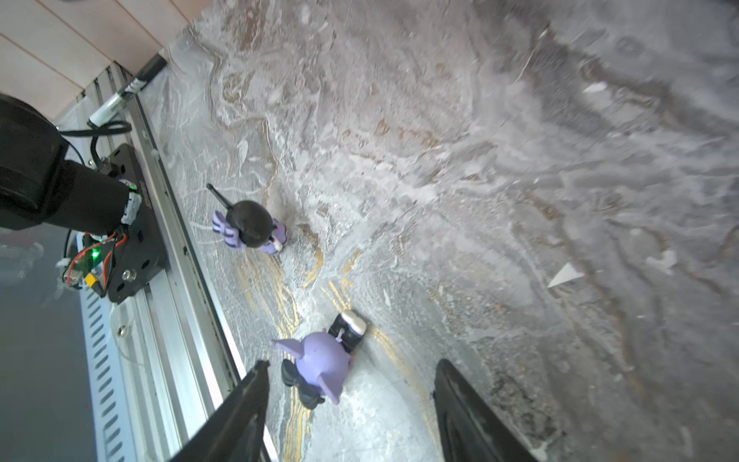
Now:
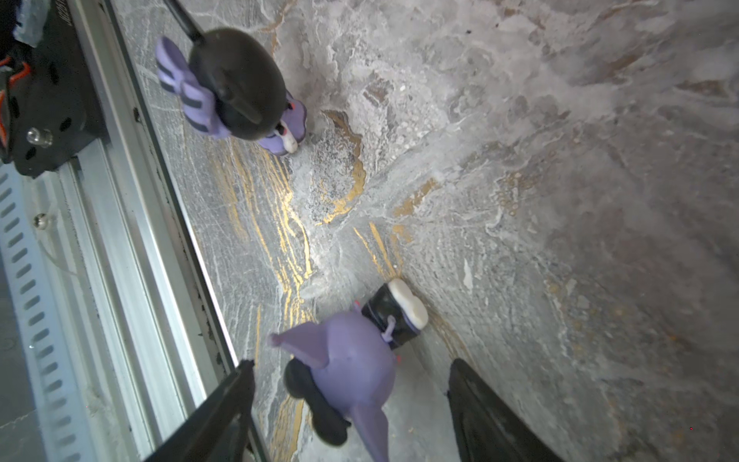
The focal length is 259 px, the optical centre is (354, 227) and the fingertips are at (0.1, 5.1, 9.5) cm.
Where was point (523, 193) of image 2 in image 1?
[405, 245]
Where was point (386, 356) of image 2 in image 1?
[339, 349]
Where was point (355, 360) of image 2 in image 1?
[319, 350]
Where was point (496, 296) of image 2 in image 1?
[404, 306]
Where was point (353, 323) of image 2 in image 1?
[318, 334]
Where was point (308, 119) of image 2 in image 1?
[287, 231]
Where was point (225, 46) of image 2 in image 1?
[242, 208]
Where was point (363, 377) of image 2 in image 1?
[324, 359]
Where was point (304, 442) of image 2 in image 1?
[305, 449]
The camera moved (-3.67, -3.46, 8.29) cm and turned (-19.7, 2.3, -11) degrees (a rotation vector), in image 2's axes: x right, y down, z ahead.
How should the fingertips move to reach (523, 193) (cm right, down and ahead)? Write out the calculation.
Same point in image 1: (405, 245)
Lens distortion: small
Corrected for the turn = (405, 245) rotated by (19.7, -2.3, 11) degrees = (400, 164)
Parallax in x = 400 - 523 = -123 px
Pixels from centre = 400 - 354 = 46 px
Depth = (focal length × move right - pixels from centre × move ahead) / parallax = (259 × (-3.67) - 46 × 8.29) / (-123) = (-950.53 - 381.34) / (-123) = -1331.87 / (-123) = 10.8 cm
Right of the camera = (x - centre x) × depth / focal length = (523 - 354) × 10.8 / 259 = 7.0 cm
Down from the camera = (y - centre y) × depth / focal length = (193 - 227) × 10.8 / 259 = -1.4 cm
Offset = (right, down, depth) - fingertips = (7.0, -1.4, 10.8) - (0.1, 5.1, 9.5) = (6.9, -6.5, 1.3) cm
Between the fingers? no
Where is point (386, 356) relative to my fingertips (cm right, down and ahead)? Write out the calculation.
Same point in image 1: (339, 349)
Lens distortion: small
Corrected for the turn = (339, 349) rotated by (19.7, -2.3, 11) degrees = (317, 247)
Parallax in y = 247 - 356 = -109 px
Pixels from centre = 247 - 227 = 20 px
Depth = (focal length × move down - pixels from centre × move ahead) / parallax = (259 × (-3.46) - 20 × 8.29) / (-109) = (-896.14 - 165.8) / (-109) = -1061.94 / (-109) = 9.7 cm
Right of the camera ≈ 1.2 cm
Down from the camera ≈ 4.5 cm
Offset = (right, down, depth) - fingertips = (1.2, 4.5, 9.7) - (0.1, 5.1, 9.5) = (1.1, -0.6, 0.2) cm
Between the fingers? yes
